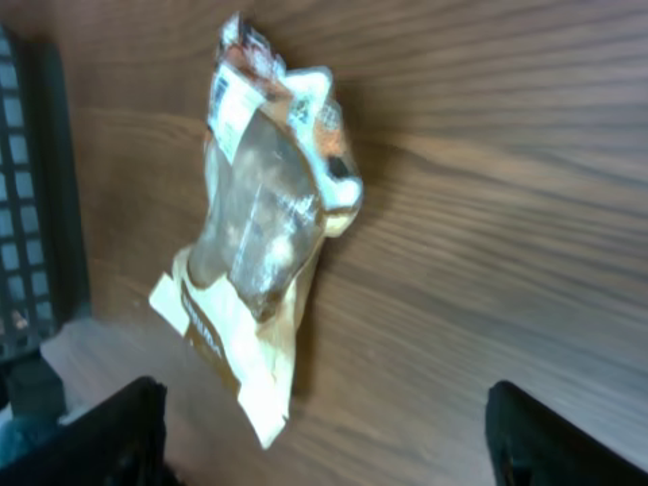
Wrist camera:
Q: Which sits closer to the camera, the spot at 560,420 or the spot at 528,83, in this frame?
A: Should be the spot at 560,420.
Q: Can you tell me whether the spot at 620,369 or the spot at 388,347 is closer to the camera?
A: I'd say the spot at 620,369.
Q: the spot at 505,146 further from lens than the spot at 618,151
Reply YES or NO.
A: YES
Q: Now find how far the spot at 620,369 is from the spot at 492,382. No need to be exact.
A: Around 2 inches, point to point.
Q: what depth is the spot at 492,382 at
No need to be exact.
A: Looks like 8 inches.
